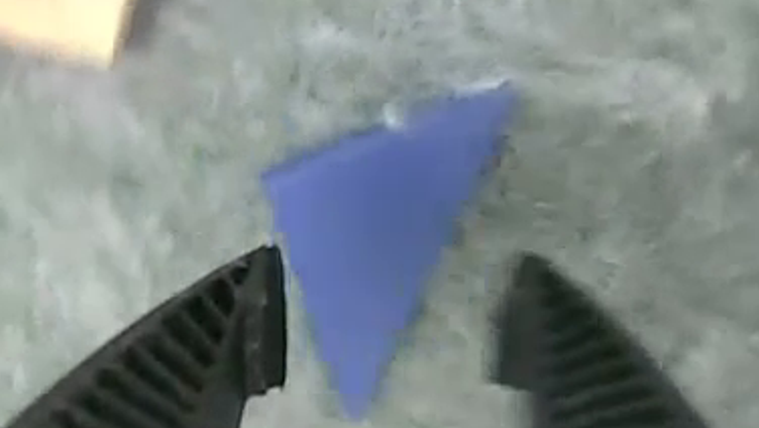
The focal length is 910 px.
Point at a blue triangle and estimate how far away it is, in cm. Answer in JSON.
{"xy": [368, 206], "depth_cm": 16.0}
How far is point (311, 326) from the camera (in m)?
0.165
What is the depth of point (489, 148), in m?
0.162
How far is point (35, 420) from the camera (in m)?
0.091
